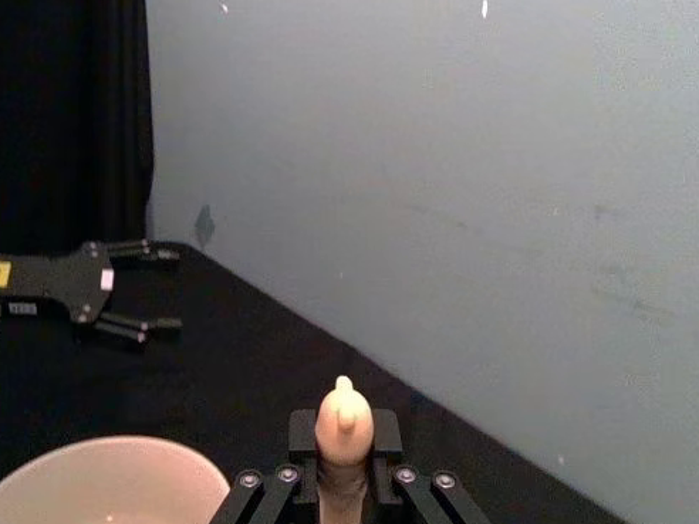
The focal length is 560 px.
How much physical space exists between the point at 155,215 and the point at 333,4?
599 mm

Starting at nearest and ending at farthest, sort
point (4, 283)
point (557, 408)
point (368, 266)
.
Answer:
point (4, 283)
point (557, 408)
point (368, 266)

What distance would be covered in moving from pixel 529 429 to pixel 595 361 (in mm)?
92

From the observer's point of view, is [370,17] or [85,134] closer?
[370,17]

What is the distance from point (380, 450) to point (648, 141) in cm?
33.3

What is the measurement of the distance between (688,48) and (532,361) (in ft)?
0.83

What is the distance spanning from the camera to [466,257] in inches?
20.12

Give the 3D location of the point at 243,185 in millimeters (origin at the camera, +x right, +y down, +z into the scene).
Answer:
(-150, -109, 783)

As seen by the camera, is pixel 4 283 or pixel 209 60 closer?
pixel 4 283

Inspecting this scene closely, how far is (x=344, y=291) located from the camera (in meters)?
0.65

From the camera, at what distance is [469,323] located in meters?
0.52

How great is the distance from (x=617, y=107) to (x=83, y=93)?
0.89m

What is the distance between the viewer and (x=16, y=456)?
0.41 metres

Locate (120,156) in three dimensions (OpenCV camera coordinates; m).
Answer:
(-0.414, -0.190, 0.980)

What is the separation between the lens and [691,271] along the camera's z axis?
37.6cm

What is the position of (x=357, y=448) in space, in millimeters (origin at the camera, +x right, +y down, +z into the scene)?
(2, 47, 144)

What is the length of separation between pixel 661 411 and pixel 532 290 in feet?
0.41

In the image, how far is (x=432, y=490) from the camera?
5.25 inches

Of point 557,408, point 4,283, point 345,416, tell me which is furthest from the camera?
point 557,408

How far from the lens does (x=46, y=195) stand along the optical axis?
968 mm

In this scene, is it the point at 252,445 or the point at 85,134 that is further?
the point at 85,134

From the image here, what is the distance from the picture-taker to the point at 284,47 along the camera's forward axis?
66.6cm

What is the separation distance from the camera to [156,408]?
0.49 m
